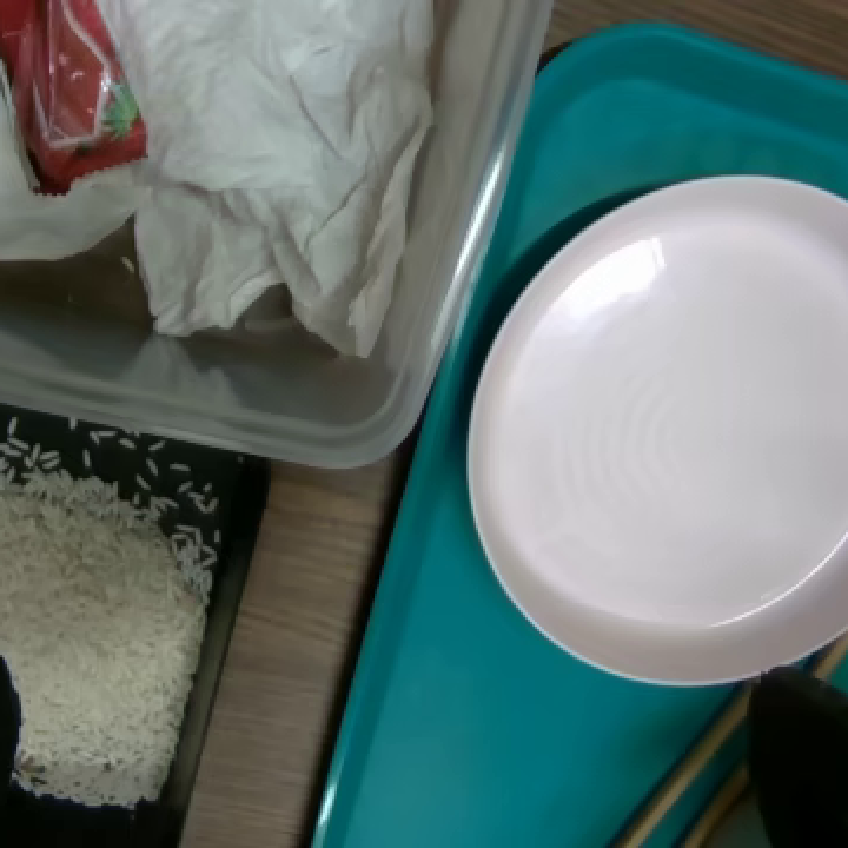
Could you estimate how far the red wrapper is from the fingertips of the gripper? (Unit: centimeters) A rough figure will do. Answer in JSON. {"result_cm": 19}
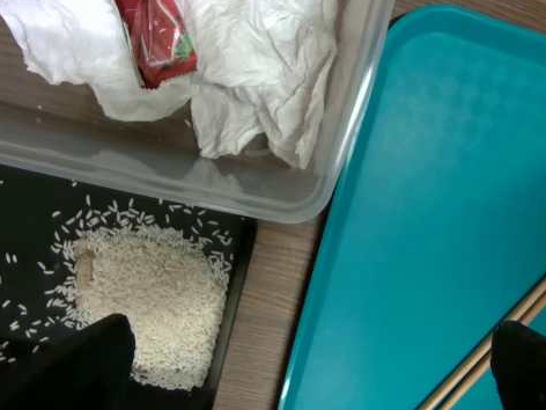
Could you estimate how far the red wrapper is from the fingertips of the gripper? (Unit: centimeters) A rough figure will do. Answer in JSON. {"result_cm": 19}
